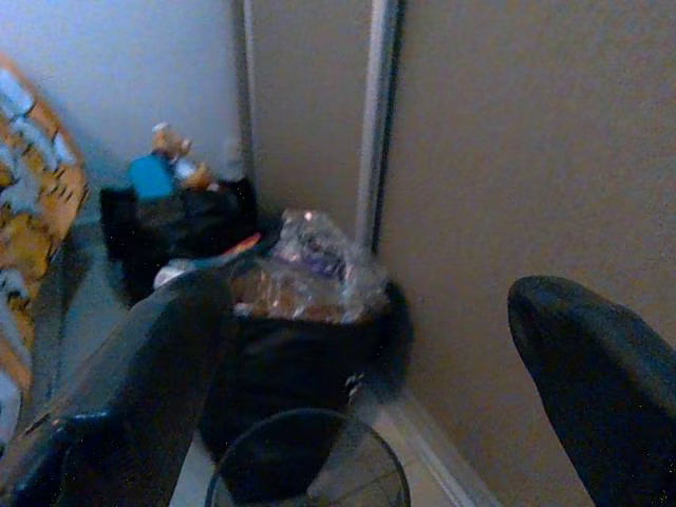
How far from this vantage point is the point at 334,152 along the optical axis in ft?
3.07

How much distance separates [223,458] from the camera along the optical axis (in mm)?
667

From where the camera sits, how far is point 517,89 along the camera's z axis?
0.53 m

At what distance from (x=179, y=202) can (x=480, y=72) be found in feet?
2.38

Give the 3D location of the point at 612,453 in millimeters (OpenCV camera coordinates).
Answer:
(44, 33, 70)

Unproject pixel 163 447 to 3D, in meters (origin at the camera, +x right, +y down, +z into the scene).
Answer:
(-0.029, 0.032, 0.070)

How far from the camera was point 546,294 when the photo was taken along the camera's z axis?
8.9cm

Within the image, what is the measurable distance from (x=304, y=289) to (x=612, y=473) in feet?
2.20

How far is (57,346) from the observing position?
3.236ft

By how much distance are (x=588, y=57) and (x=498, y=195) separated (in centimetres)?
20.1

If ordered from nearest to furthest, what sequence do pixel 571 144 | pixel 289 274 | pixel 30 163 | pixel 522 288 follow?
pixel 522 288
pixel 571 144
pixel 289 274
pixel 30 163

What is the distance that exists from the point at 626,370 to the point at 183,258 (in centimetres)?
86.5

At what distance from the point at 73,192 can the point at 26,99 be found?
0.769 feet

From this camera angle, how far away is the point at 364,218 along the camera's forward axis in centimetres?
87.3

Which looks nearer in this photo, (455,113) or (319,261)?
(455,113)

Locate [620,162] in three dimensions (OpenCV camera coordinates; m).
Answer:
(0.295, -0.091, 0.448)

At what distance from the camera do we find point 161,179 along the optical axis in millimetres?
1069

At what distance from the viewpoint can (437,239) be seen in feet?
2.45

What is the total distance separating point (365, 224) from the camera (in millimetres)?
880

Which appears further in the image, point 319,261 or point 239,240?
point 239,240

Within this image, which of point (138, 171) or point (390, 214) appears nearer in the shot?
point (390, 214)

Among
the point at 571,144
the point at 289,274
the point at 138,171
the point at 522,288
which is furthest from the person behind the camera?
the point at 138,171

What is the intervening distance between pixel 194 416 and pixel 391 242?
2.610 ft
